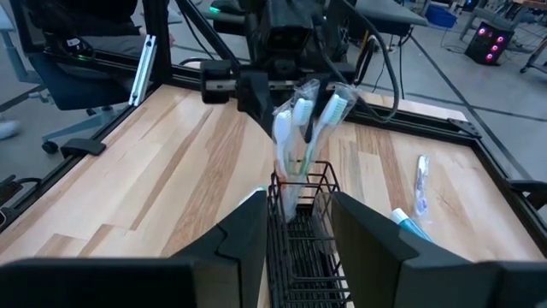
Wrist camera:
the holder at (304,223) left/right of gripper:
right
